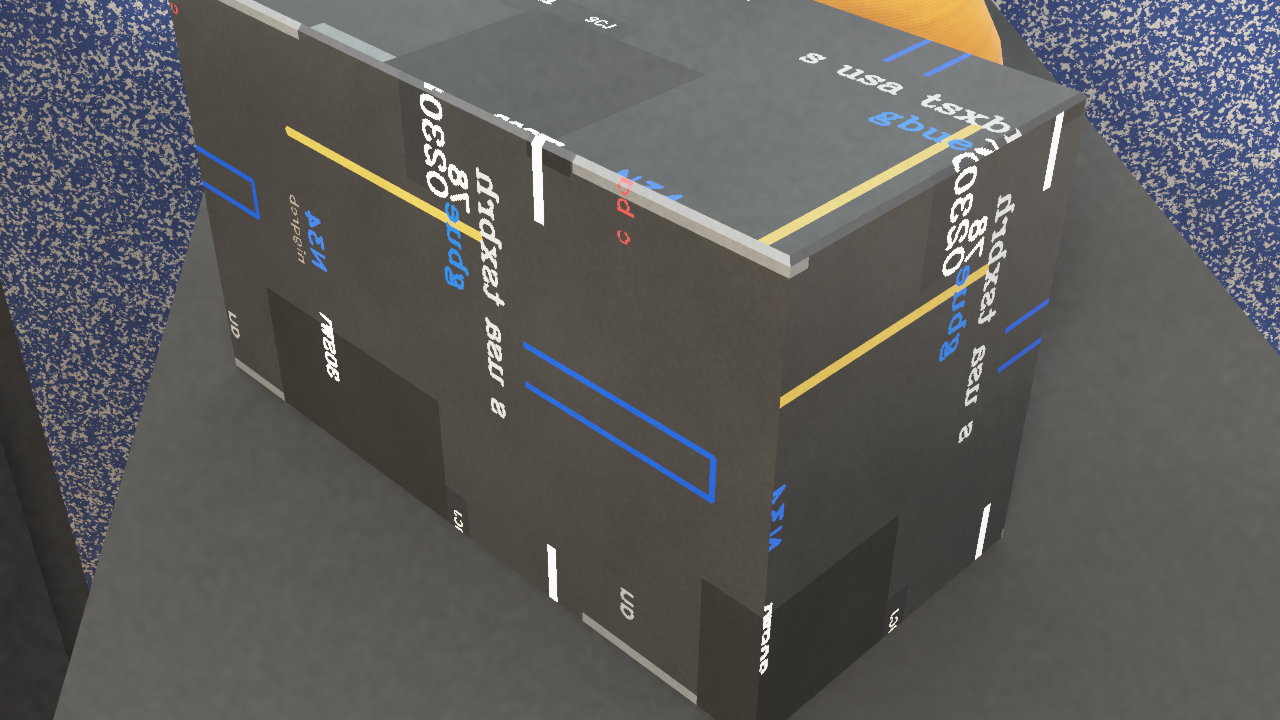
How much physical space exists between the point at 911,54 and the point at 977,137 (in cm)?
2.6

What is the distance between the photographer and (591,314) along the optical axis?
0.191 meters

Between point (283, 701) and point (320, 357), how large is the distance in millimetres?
64

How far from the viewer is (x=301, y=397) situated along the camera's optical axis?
266 millimetres

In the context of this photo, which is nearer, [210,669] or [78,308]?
[210,669]

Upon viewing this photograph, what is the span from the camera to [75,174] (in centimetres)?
80.5

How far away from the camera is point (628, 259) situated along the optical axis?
18.1 centimetres

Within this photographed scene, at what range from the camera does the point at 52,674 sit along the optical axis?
1.153 feet

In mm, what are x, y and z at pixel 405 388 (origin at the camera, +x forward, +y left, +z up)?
(236, 38, -5)

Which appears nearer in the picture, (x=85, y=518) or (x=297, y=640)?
(x=297, y=640)

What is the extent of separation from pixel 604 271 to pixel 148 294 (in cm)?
72.0

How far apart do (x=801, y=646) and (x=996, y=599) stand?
4.4cm

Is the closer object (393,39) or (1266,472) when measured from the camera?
(393,39)

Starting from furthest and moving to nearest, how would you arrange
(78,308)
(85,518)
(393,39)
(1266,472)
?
(85,518) → (78,308) → (1266,472) → (393,39)

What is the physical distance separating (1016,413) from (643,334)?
0.071m

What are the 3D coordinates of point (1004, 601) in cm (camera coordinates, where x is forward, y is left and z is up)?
(23.1, -5.7, -3.8)

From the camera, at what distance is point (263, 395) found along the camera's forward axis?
27.5 cm

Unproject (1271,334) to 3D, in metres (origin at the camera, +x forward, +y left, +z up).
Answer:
(0.829, -0.356, 0.014)

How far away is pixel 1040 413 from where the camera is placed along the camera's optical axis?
272 mm

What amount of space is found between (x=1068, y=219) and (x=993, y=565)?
12.0 cm

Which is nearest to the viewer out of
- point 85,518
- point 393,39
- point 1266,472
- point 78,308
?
point 393,39

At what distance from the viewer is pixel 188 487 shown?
0.829 ft

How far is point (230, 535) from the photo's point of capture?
0.243 meters
